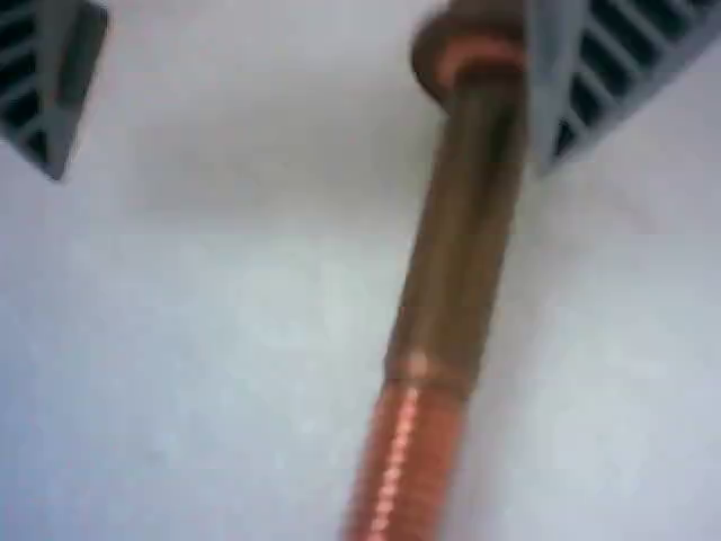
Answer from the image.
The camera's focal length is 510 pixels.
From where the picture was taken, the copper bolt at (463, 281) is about 111 millimeters away.
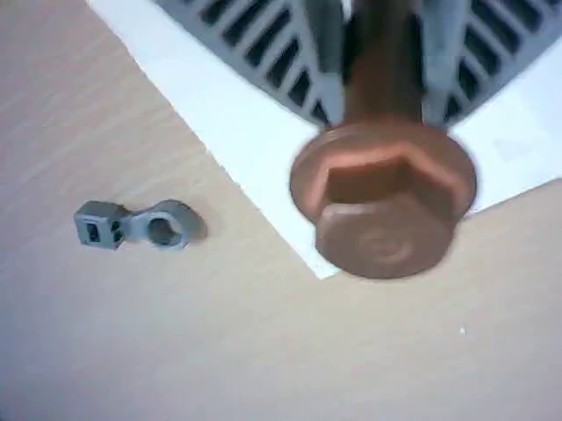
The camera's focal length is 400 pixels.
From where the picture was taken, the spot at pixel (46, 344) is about 321 millimeters away.
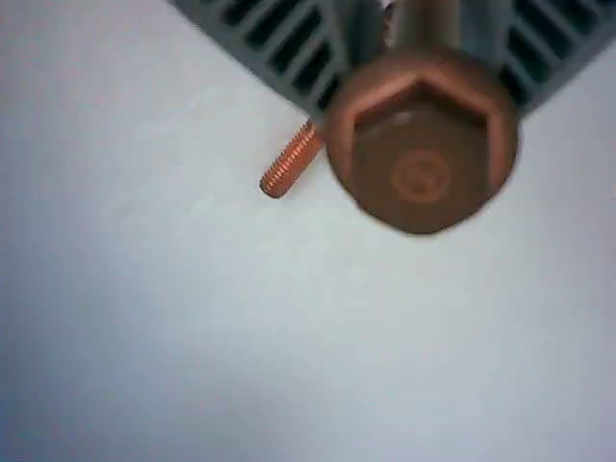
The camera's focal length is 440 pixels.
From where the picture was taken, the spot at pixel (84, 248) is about 330 millimeters away.
